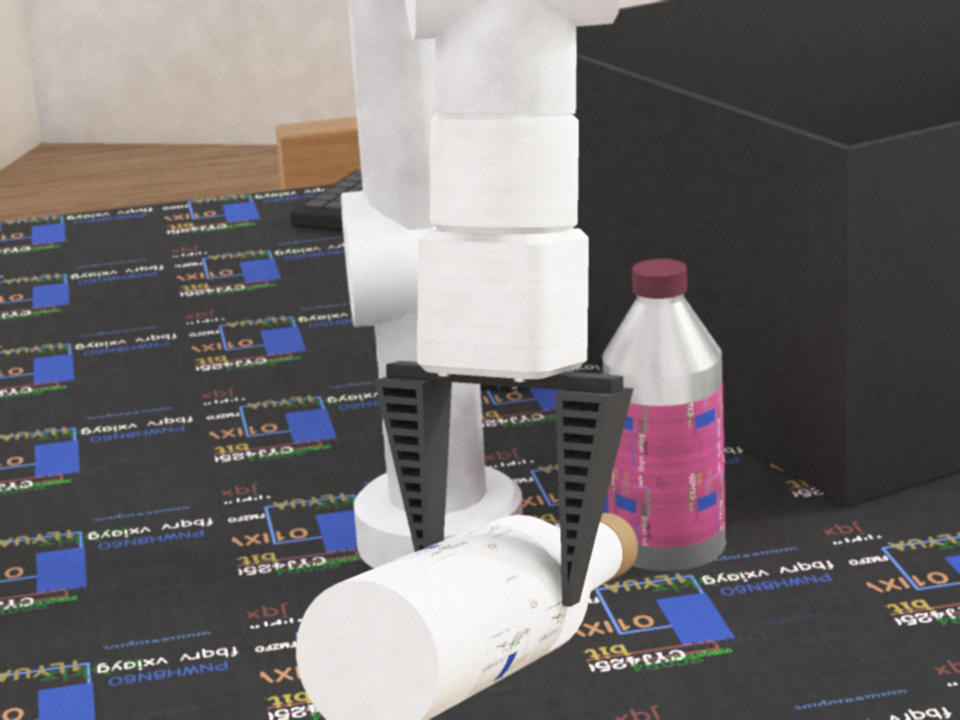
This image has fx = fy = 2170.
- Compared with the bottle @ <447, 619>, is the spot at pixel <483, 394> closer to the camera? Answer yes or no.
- no
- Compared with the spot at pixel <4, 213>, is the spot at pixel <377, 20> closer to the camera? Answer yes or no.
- yes
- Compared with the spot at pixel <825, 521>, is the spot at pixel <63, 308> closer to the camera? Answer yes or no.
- no
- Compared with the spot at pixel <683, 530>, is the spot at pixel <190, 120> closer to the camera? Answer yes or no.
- no
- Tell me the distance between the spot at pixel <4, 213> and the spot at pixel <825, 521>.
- It comes to 369 cm.
